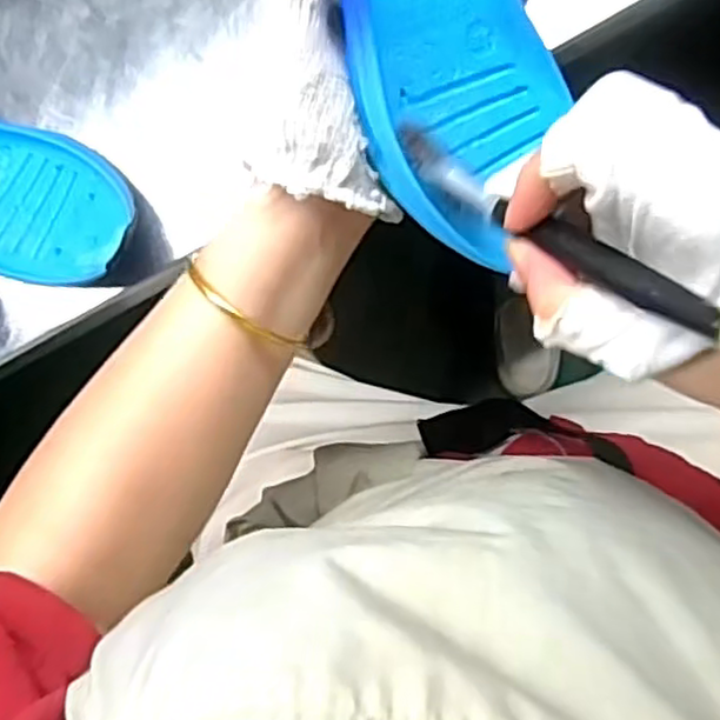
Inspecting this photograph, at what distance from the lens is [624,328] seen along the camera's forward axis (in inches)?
9.98

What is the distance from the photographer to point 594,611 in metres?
0.231

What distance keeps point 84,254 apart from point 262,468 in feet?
0.620

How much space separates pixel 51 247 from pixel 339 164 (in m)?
0.271

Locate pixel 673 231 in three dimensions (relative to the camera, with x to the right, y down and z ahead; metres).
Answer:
(0.093, -0.038, 0.230)

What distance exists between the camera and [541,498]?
290 mm

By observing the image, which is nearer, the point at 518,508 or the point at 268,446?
the point at 518,508

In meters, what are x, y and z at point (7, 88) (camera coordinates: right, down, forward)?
(-0.225, -0.177, 0.540)

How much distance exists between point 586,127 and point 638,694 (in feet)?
0.531

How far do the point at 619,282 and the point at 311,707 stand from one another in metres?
0.143

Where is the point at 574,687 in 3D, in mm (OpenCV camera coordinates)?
(55, 81, 211)

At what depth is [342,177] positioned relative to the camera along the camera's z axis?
31.5cm

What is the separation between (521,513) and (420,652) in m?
0.078

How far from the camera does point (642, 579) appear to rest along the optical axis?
248mm

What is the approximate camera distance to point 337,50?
0.307m

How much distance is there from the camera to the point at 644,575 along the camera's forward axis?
0.820 ft

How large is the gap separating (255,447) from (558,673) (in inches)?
15.59

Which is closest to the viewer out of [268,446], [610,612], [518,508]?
[610,612]

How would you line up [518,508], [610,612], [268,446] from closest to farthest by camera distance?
[610,612] < [518,508] < [268,446]

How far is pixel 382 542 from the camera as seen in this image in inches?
9.88

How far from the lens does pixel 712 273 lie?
0.756ft

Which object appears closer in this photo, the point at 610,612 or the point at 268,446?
the point at 610,612
